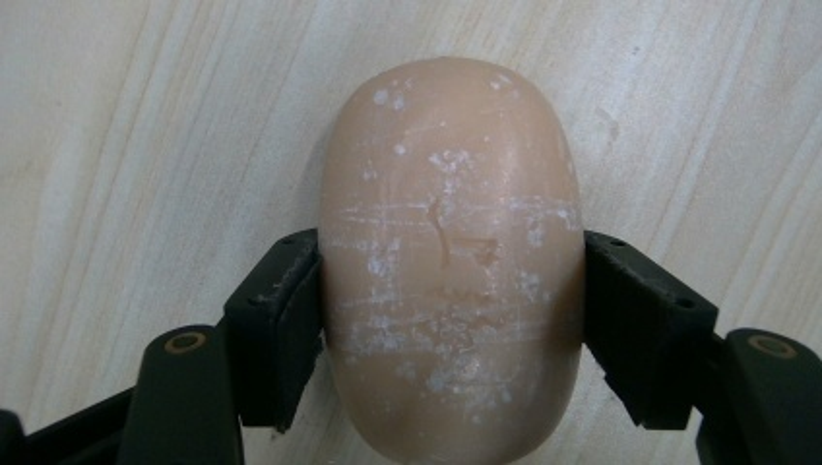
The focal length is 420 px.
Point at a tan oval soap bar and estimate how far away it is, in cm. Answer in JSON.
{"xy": [452, 247], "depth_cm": 7.1}
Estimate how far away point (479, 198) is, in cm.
7.2
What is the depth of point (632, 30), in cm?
10.7
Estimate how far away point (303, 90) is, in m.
0.11
